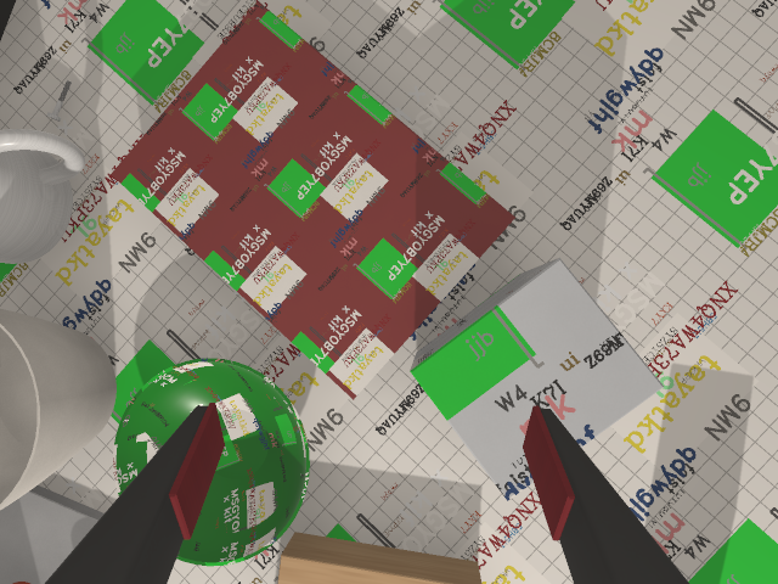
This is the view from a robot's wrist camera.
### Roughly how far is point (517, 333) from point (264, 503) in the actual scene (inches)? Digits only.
7

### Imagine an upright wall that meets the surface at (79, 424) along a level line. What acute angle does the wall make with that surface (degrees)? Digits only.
12

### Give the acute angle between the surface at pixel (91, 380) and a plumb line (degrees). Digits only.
14

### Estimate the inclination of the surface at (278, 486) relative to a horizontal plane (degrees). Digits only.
40

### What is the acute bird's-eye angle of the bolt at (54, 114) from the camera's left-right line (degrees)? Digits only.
66

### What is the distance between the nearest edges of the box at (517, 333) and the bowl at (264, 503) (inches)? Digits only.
3

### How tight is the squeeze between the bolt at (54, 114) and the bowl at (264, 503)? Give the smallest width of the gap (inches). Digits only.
7

